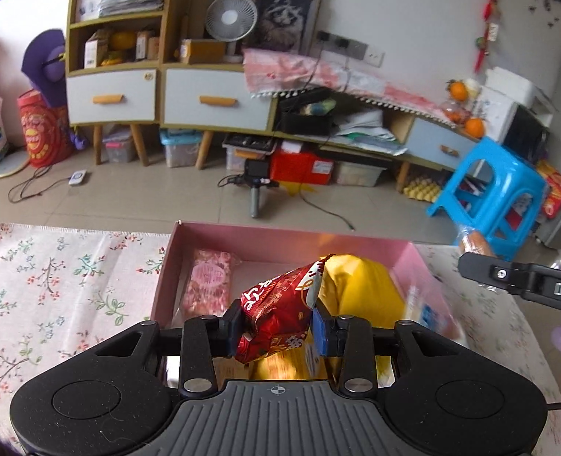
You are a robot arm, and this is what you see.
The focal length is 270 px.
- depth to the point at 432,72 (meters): 1.001
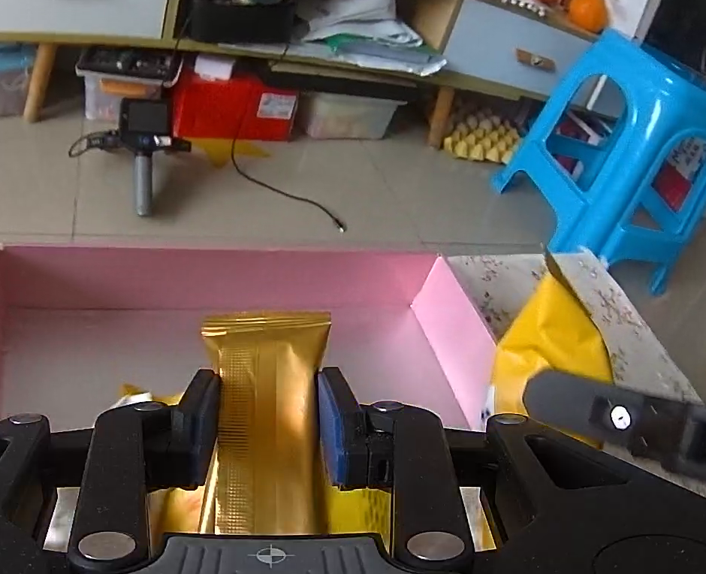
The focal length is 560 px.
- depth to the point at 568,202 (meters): 1.035
